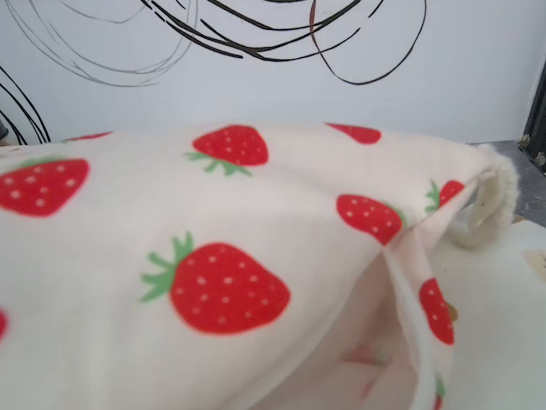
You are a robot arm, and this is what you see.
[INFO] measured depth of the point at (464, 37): 412 mm
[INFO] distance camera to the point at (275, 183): 88 mm
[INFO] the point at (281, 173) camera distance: 91 mm
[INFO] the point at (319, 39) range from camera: 433 mm
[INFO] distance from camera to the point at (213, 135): 98 mm
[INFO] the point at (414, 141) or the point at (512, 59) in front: the point at (414, 141)
